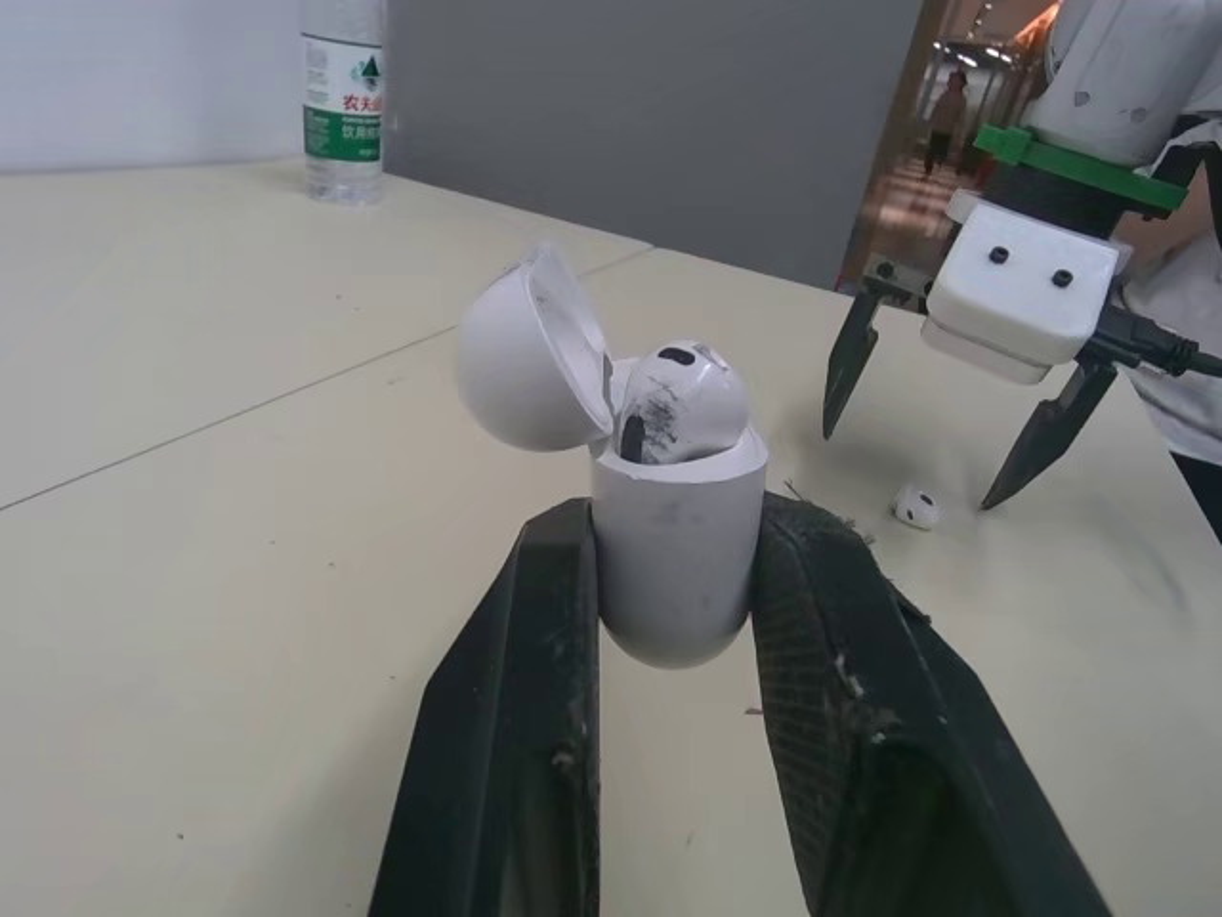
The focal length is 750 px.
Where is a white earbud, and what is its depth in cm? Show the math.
Pixel: (684, 411)
Opposite edges: (623, 402), (747, 402)
Apparent size = 747 - 623 = 124 px
Actual size ≈ 1.3 cm
Distance from the camera = focal length · actual size / apparent size = 750 · 1.3 / 124 = 7.9 cm
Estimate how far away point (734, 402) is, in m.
0.08
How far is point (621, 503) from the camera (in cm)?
7.9
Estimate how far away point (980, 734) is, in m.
0.06
